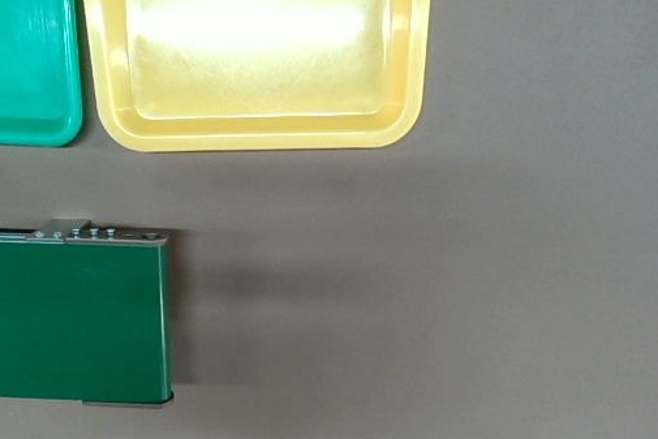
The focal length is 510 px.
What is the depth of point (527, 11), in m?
0.405
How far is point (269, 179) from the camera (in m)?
0.457
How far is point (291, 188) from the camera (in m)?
0.460
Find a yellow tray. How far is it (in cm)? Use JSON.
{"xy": [220, 54], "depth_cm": 42.0}
